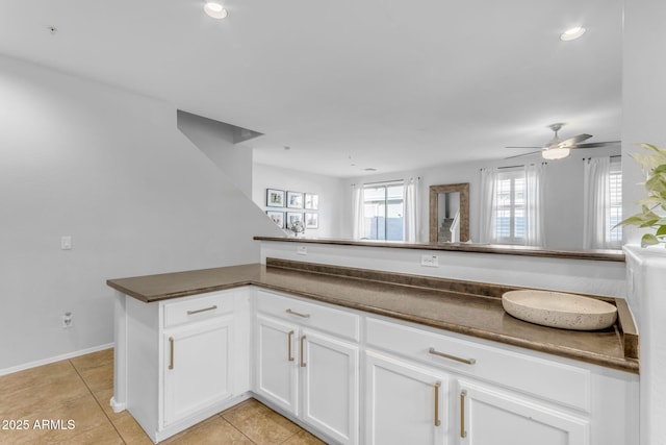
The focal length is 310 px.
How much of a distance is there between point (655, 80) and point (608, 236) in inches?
205

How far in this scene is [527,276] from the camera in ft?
5.15

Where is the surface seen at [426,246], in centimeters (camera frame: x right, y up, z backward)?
(56, -14, -190)

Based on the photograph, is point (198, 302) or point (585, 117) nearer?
point (198, 302)

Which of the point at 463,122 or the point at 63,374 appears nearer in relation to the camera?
the point at 63,374

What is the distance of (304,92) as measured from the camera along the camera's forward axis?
3.24 meters

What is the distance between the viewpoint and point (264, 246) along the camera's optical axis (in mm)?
2891

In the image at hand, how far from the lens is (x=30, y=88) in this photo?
2682 millimetres

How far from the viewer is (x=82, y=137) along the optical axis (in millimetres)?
2951

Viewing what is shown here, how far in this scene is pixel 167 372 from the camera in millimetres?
1737

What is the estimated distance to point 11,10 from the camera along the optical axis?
79.6 inches

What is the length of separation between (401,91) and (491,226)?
4.41m

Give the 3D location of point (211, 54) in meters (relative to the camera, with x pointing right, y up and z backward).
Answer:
(-0.98, 1.35, -2.54)

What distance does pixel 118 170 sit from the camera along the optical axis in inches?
125

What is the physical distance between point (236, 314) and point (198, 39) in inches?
78.8

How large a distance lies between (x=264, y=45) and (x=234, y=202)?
7.07 feet

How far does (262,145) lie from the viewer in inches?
208

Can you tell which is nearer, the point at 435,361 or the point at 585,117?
the point at 435,361

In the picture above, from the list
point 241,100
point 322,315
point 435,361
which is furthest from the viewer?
point 241,100

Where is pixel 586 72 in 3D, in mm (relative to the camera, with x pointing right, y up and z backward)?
(2237, 1323, -2771)

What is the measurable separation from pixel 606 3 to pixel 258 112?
3174 millimetres

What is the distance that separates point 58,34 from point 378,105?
9.26ft

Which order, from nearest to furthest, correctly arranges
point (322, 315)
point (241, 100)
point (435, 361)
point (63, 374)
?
point (435, 361) < point (322, 315) < point (63, 374) < point (241, 100)
